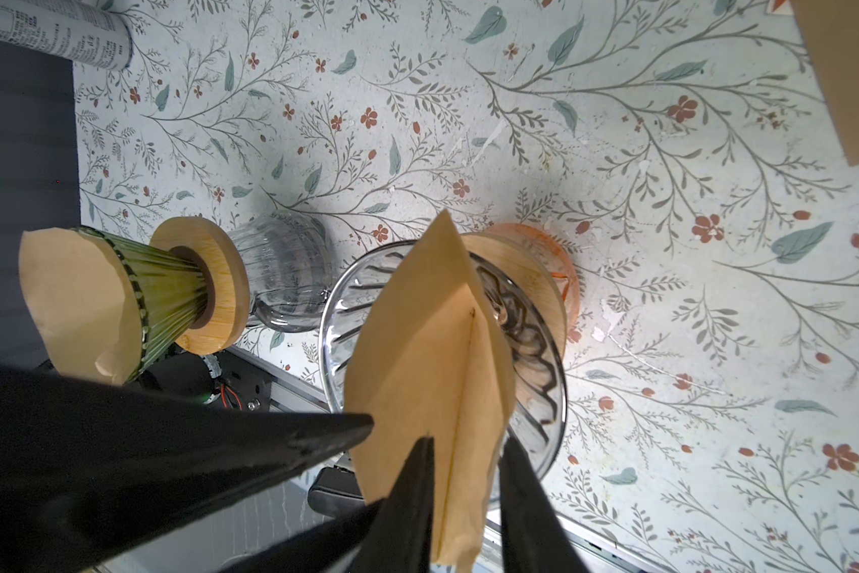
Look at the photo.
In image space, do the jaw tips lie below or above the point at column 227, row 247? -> below
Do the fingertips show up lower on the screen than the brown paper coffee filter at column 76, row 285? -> yes
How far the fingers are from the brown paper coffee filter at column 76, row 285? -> 24.1 cm
